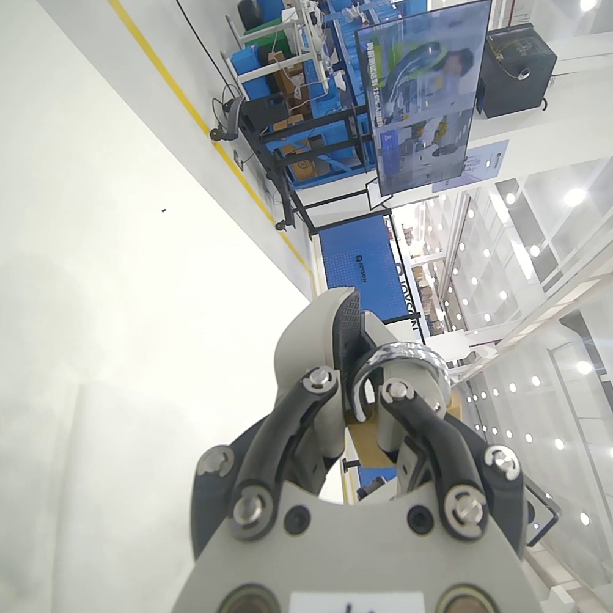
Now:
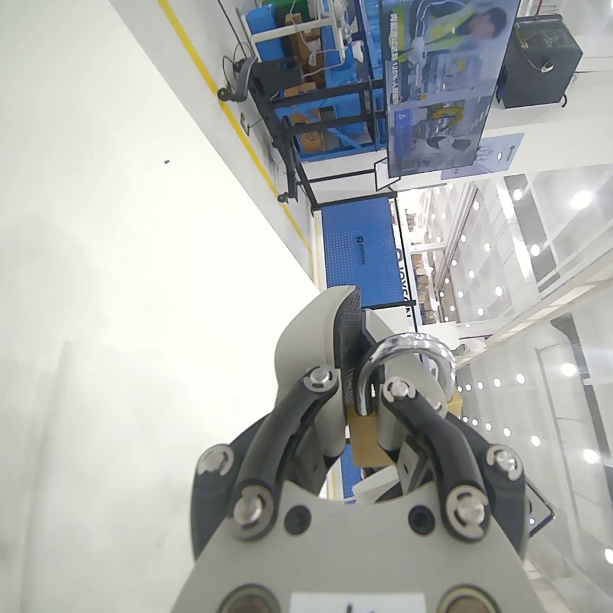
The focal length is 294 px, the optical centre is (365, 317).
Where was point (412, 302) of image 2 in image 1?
[417, 314]
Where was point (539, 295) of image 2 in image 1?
[544, 295]
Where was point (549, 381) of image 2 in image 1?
[565, 380]
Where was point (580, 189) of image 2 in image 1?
[572, 187]
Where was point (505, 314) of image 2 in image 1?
[513, 317]
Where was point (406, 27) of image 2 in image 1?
[383, 55]
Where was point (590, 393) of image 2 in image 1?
[608, 389]
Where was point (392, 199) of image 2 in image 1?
[387, 216]
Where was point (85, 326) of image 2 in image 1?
[97, 370]
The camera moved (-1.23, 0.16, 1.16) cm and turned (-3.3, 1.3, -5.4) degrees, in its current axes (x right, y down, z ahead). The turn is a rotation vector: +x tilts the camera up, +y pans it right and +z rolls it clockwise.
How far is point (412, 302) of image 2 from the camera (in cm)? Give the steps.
Match in image 1: (417, 314)
Lens distortion: small
Without the rotation = (417, 314) rotated by (3.3, -1.3, 5.4) degrees = (411, 302)
Parallax in x = 411 - 412 = -1 px, too small to triangulate
Depth ≈ 332.0 cm
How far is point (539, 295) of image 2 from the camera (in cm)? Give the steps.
Match in image 1: (544, 295)
Lens distortion: small
Without the rotation = (544, 295) rotated by (3.3, -1.3, 5.4) degrees = (538, 295)
Parallax in x = 538 - 539 = -1 px, too small to triangulate
Depth ≈ 748.4 cm
